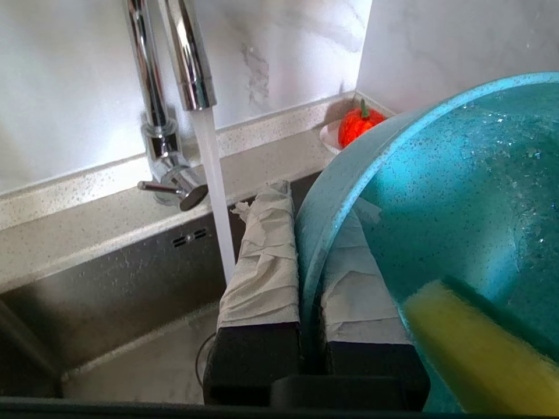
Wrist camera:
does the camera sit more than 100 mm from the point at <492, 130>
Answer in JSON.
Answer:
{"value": true}
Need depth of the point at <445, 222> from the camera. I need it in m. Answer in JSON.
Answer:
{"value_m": 0.182}
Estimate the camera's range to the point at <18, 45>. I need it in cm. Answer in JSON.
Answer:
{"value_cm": 36.9}
